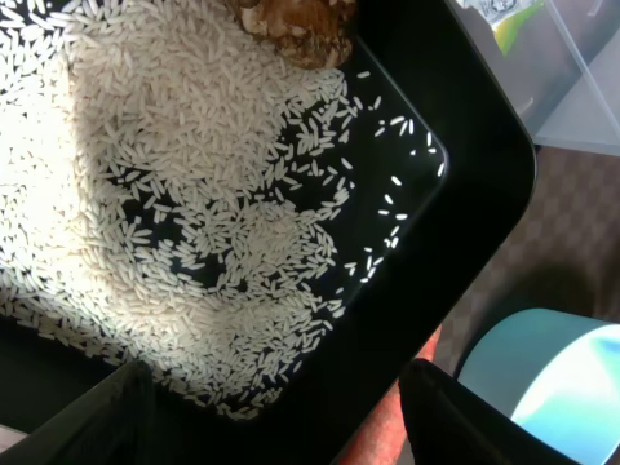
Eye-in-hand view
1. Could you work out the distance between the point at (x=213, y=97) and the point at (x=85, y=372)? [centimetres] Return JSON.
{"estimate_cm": 11.4}
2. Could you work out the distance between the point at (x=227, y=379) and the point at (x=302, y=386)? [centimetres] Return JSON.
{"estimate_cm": 3.7}
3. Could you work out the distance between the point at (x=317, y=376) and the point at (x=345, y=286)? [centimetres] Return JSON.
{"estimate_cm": 4.5}
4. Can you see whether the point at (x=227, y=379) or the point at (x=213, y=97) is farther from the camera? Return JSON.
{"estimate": "point at (x=227, y=379)"}
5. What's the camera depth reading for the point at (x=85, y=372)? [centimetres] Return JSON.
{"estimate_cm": 15.3}
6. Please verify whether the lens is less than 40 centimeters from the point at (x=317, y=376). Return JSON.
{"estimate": true}
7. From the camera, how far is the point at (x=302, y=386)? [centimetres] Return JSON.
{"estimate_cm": 20.2}
